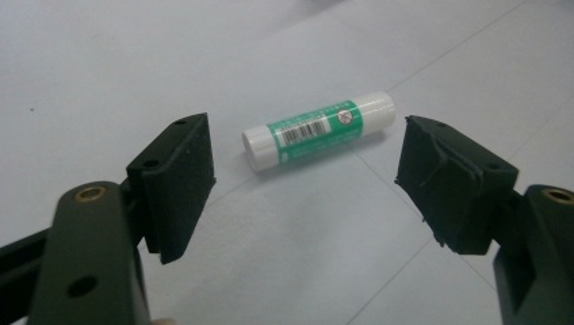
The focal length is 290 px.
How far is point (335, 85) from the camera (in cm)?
22.1
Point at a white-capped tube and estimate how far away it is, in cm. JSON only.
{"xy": [282, 141], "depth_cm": 16.7}
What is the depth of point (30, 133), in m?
0.183
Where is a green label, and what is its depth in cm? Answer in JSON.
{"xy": [328, 126], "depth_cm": 17.4}
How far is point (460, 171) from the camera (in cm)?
8.0
